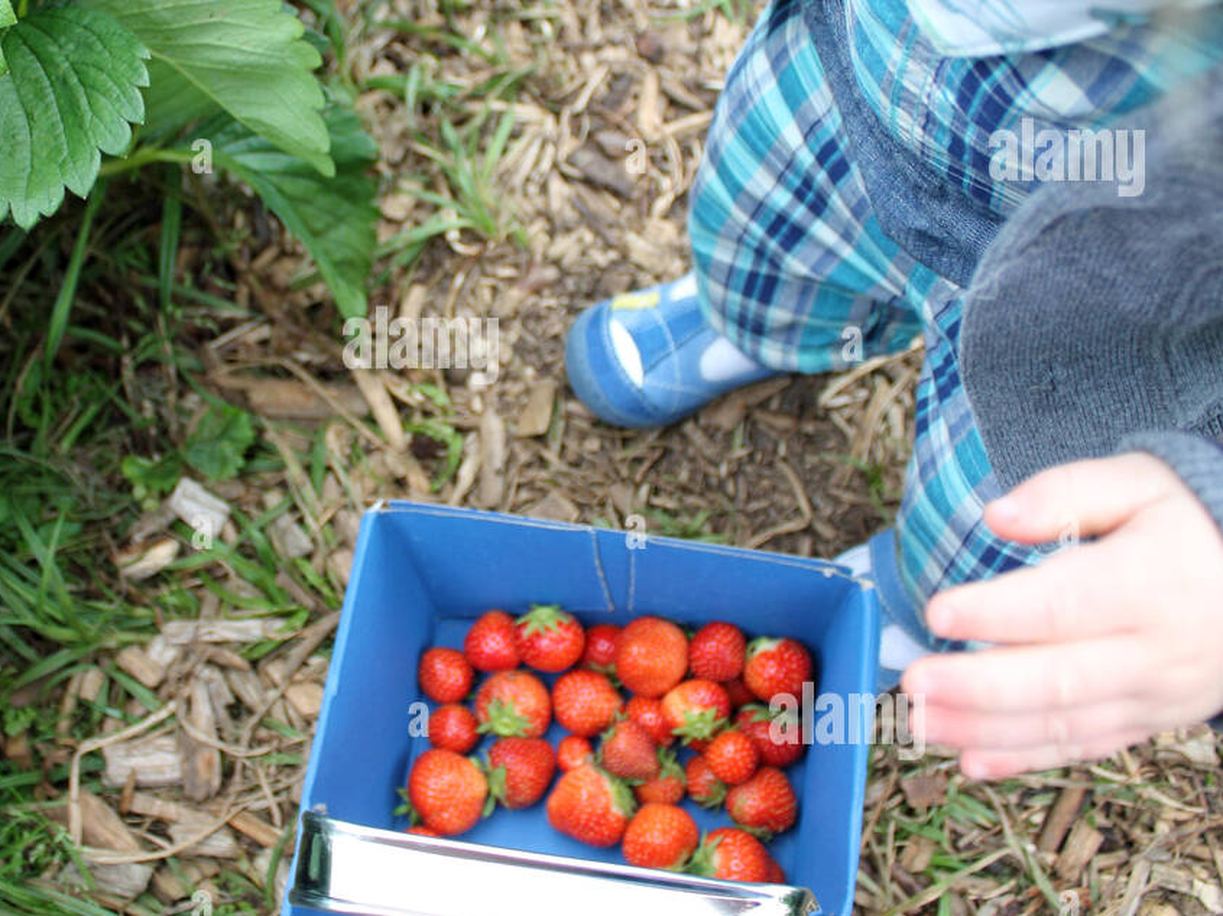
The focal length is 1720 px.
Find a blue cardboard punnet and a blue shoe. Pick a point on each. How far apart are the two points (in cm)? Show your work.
Blue cardboard punnet: at (594, 585), depth ≈ 60.7 cm
Blue shoe: at (652, 359), depth ≈ 64.4 cm
Offset in the image plane ≈ 8.5 cm
Depth offset = 64.4 - 60.7 = 3.7 cm
Distance = √(offset in the image plane² + depth offset²) = √(8.5² + 3.7²) = 9.3 cm
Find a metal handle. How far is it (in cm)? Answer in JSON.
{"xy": [552, 902], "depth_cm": 45.4}
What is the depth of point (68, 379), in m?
0.68
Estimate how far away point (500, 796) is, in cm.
59.5
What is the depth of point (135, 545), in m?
0.67
